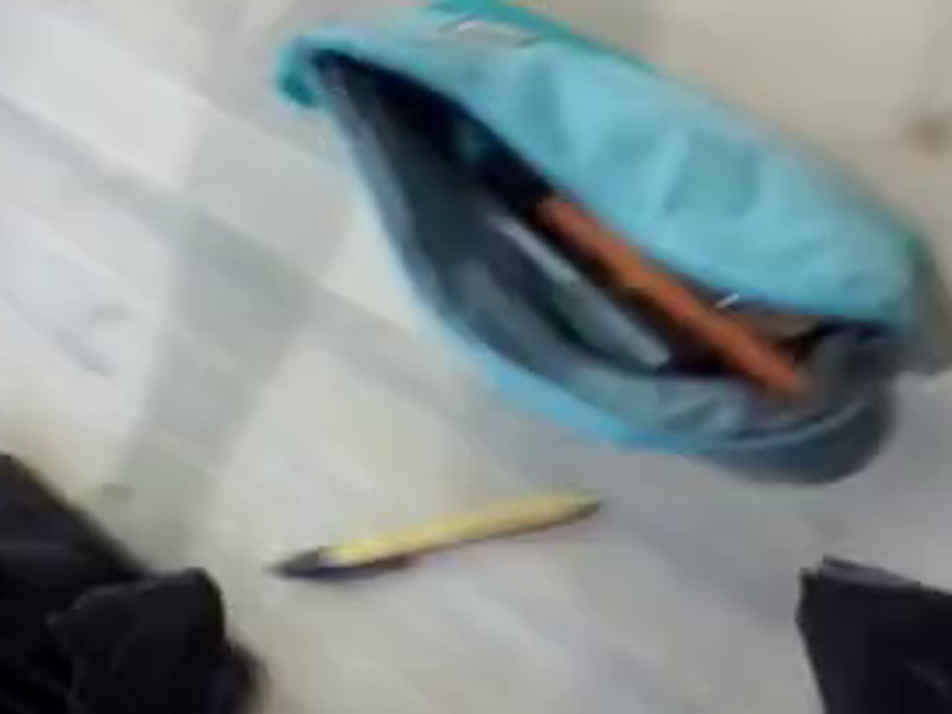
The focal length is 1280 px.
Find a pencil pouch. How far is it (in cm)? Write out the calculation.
Location: (491, 117)
Edges: (505, 395), (663, 79)
Size in the image = √((663 - 505)² + (395 - 79)²) = 353 px
True size ≈ 10.5 cm
Distance from the camera = focal length × true size / size in the image = 1280 × 10.5 / 353 = 38.1 cm
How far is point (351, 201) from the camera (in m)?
0.524
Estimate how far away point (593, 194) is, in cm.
37.2
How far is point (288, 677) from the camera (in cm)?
52.6
